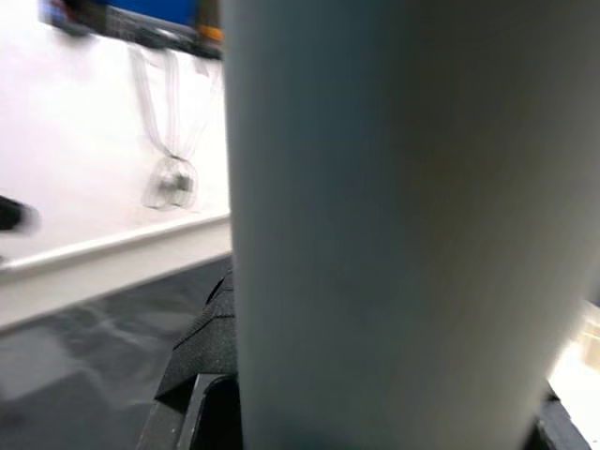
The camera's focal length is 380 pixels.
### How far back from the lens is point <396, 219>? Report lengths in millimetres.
44 millimetres

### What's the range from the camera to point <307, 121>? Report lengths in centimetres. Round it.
4 centimetres

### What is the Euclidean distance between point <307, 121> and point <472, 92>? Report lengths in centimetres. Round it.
2 centimetres

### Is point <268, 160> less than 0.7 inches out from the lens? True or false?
false

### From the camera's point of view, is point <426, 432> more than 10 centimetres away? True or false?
false

